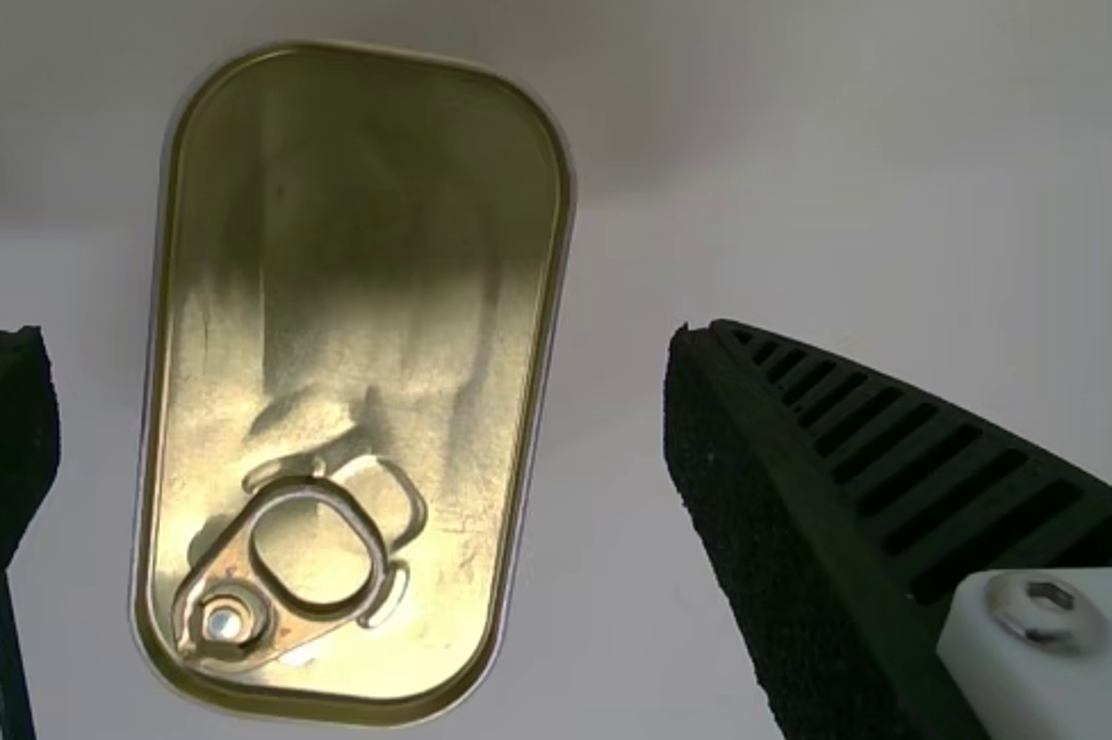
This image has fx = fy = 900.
The tin less wide than 30 millimeters? Write 1 for yes and 0 for no.
0

Guess the length of the tin. (in millimetres)
Approximately 101 millimeters.

depth of the tin
(in millimetres)
Approximately 124 millimeters.

